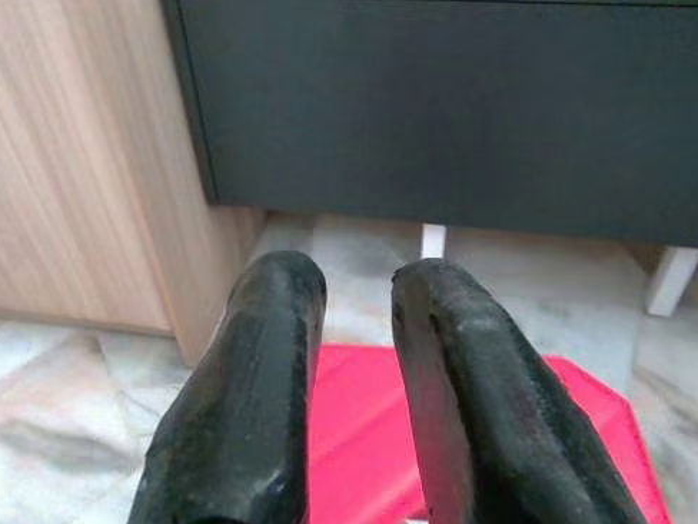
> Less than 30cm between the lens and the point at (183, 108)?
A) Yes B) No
B
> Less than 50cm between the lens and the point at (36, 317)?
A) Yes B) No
B
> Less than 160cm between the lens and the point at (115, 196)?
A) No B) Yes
B
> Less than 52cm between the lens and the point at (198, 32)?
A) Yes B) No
B
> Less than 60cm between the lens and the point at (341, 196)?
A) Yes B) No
B
